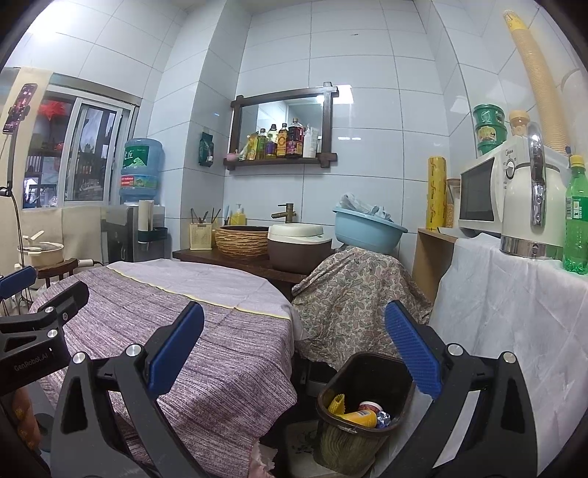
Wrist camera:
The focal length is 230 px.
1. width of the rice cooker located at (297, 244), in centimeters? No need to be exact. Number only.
27
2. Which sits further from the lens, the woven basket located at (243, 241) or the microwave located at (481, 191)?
woven basket
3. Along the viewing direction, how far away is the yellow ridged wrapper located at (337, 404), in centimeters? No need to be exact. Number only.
48
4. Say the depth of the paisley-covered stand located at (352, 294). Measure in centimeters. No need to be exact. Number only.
83
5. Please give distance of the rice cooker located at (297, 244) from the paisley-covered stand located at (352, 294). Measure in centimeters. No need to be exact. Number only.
29
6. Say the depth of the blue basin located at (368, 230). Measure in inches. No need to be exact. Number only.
34
